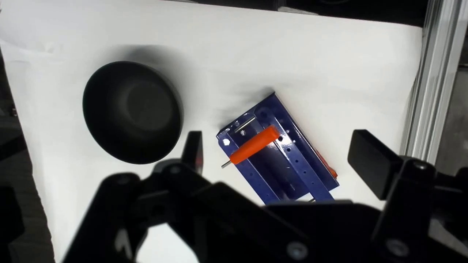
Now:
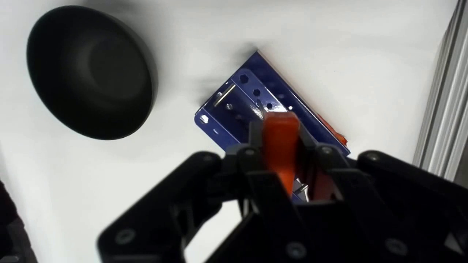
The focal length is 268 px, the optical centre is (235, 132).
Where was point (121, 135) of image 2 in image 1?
[150, 162]
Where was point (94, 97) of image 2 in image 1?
[129, 130]
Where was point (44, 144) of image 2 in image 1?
[80, 167]
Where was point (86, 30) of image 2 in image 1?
[129, 77]
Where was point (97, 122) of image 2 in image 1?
[131, 151]
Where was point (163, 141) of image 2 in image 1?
hidden
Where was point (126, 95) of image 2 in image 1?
[156, 129]
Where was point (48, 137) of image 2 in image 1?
[84, 161]
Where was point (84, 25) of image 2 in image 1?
[128, 73]
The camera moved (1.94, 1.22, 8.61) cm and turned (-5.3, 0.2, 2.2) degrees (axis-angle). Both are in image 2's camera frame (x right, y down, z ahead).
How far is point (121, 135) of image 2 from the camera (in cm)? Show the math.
Same point in image 1: (150, 162)
Lens distortion: small
Without the rotation = (150, 162) rotated by (5.3, -0.2, -2.2) degrees = (150, 140)
Disparity in x = 150 − 121 = 29 px
Pixels from centre = 150 − 235 = -85 px
Depth = (focal length × move right − pixels from centre × move ahead) / disparity = (268 × 1.94 − (-85) × 8.61) / 29 = (519.92 − (-731.85)) / 29 = 1251.77 / 29 = 43.2 cm
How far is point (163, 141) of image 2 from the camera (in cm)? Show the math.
Same point in image 1: hidden, so can't triangulate
Depth by eye ≈ 46.9 cm
